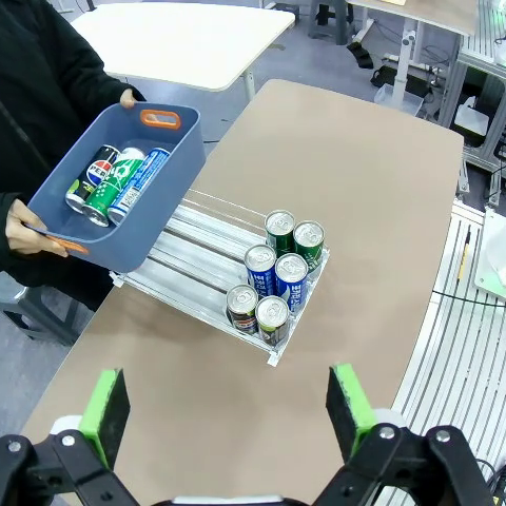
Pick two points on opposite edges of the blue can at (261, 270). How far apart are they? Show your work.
Actual size ≈ 4.2 cm
Edges: (248, 270), (274, 270)
Size in the image = 274 - 248 = 26 px
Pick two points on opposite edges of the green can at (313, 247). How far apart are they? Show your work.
Actual size ≈ 4.6 cm
Edges: (295, 247), (323, 247)
Size in the image = 323 - 295 = 28 px
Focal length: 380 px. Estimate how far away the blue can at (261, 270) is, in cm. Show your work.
Distance = focal length · actual size / size in the image = 380 · 4.2 / 26 = 61.4 cm
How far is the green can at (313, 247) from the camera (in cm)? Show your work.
Distance = focal length · actual size / size in the image = 380 · 4.6 / 28 = 62.4 cm
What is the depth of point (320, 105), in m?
0.968
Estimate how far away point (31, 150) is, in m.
0.636
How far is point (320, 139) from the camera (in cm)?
90.1
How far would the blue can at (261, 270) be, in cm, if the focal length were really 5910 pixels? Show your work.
Distance = focal length · actual size / size in the image = 5910 · 4.2 / 26 = 954.7 cm
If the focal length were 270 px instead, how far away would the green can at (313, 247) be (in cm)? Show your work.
Distance = focal length · actual size / size in the image = 270 · 4.6 / 28 = 44.4 cm
